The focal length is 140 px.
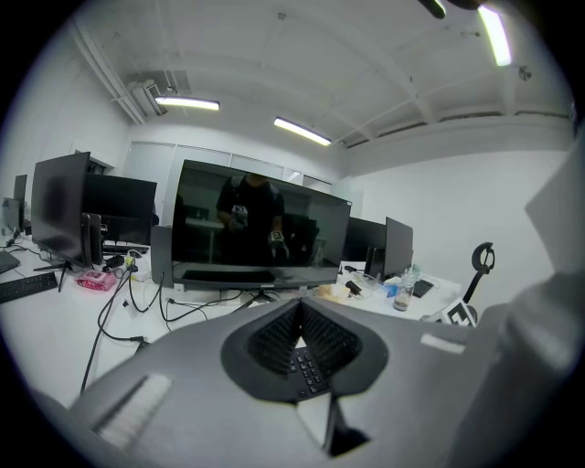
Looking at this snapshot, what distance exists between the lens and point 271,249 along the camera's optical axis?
1.410ft

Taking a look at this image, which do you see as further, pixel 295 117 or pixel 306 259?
pixel 295 117

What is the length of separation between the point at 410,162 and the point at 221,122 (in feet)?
12.645

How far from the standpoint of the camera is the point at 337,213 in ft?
1.716

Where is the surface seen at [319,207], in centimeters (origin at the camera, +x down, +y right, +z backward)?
(-9.1, 8.6, -48.3)

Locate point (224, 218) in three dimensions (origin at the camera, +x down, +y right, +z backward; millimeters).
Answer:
(-38, -200, -363)

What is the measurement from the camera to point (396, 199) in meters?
2.250

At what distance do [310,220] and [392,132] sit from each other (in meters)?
3.519

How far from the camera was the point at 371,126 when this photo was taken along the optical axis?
8.105ft

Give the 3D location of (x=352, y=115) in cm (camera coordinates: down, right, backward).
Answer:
(-248.2, 120.6, -227.5)

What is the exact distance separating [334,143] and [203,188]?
10.262 feet

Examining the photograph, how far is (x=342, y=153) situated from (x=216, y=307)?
4.372 metres

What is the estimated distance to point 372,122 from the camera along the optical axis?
2.319 m

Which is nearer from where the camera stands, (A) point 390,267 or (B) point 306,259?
(B) point 306,259

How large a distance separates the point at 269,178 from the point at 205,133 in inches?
120.44

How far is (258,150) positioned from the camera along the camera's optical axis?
2.636 metres

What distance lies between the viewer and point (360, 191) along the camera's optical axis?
3.035m

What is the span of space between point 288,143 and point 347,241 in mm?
2895

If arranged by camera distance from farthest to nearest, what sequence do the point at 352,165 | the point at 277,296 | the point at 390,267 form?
the point at 352,165 → the point at 390,267 → the point at 277,296

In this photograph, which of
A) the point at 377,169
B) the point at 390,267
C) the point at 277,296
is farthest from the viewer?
the point at 377,169

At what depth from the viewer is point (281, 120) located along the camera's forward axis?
1963 mm

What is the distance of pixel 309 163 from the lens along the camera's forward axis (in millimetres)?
3174

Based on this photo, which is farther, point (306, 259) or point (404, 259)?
point (404, 259)
